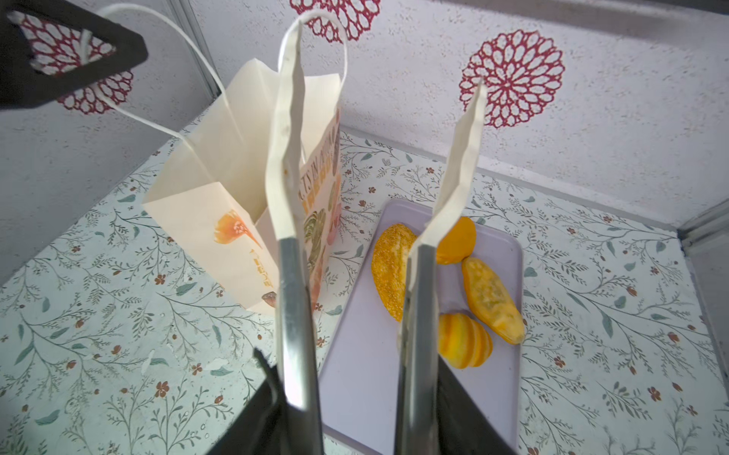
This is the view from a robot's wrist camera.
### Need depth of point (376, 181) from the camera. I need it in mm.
564

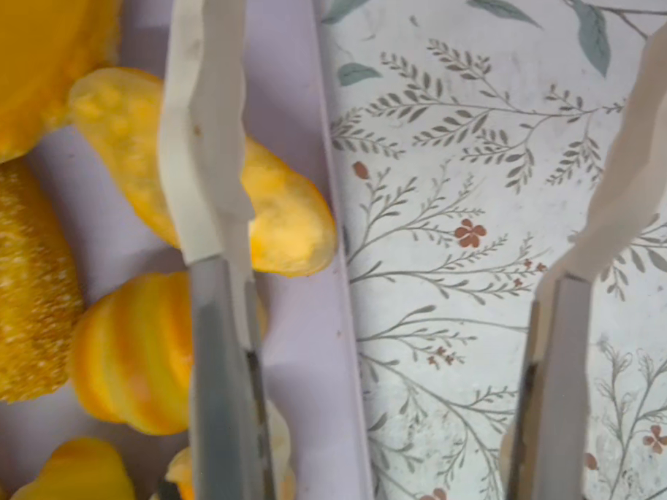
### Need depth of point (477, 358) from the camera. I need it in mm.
238

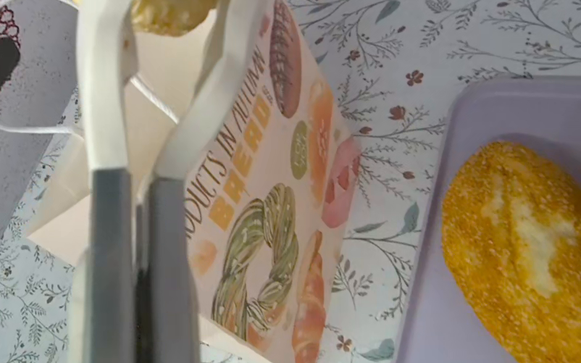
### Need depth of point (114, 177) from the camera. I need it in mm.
81

